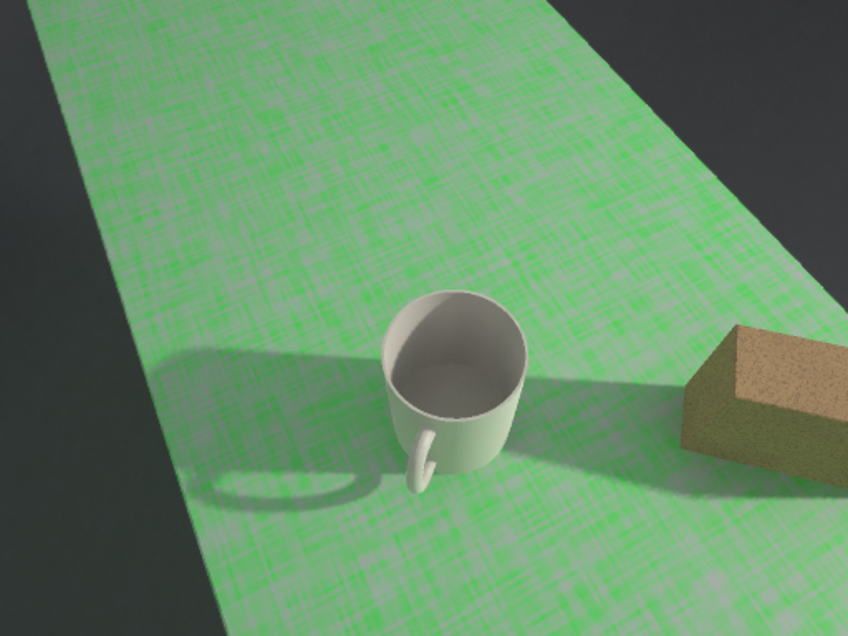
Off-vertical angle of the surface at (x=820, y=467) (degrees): 0 degrees
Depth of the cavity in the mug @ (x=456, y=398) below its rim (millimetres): 103 mm
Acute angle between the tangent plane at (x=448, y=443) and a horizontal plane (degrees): 90 degrees
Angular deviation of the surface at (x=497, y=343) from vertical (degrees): 0 degrees
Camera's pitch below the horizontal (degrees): 61 degrees
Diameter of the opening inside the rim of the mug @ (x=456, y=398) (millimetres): 85 mm
